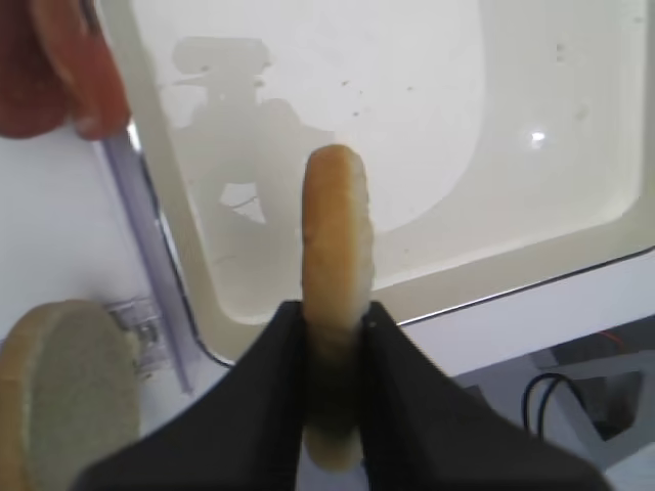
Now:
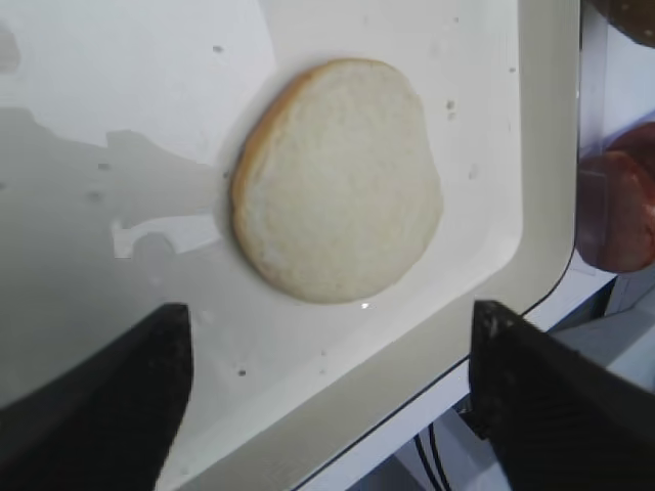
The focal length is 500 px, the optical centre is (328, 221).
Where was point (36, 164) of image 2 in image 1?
[221, 61]
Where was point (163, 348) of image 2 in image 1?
on the gripper
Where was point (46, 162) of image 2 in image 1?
[227, 60]
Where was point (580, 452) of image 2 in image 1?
on the gripper
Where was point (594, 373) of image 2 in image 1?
on the gripper
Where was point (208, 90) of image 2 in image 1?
[332, 21]
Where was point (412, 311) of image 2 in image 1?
[500, 236]
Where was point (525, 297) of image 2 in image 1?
[625, 246]
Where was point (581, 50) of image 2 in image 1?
out of view
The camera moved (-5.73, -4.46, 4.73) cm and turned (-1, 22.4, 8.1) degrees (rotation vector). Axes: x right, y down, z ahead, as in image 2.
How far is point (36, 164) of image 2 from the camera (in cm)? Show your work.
In image 1: (221, 61)
Lens distortion: small
With the camera's turn undone = (221, 61) rotated by (1, -22.4, -8.1) degrees = (-46, 54)
Parallax in y = 54 - 164 = -110 px
Pixels from centre = 54 - 221 = -167 px
Depth = (focal length * move down - pixels from centre * move ahead) / parallax = (500 * (-4.46) - (-167) * 4.73) / (-110) = (-2230 - (-789.91)) / (-110) = -1440.09 / (-110) = 13.1 cm
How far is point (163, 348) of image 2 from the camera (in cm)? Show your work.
In image 1: it moves with the camera, so can't triangulate
Depth by eye ~ 10.1 cm
